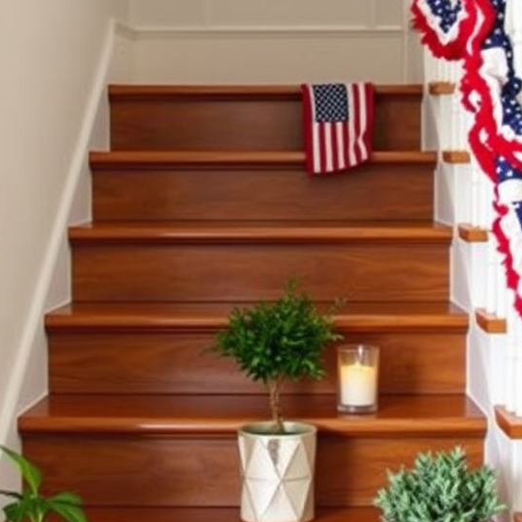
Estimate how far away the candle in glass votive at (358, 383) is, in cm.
291.6
